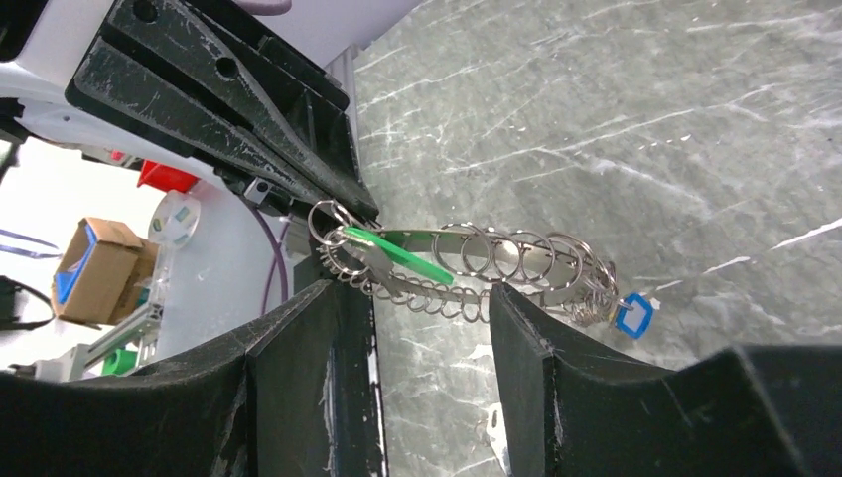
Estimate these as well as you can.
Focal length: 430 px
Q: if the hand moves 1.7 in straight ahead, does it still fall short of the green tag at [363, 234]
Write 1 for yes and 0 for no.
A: 0
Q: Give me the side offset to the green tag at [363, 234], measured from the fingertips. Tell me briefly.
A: From here, 0.8 in left.
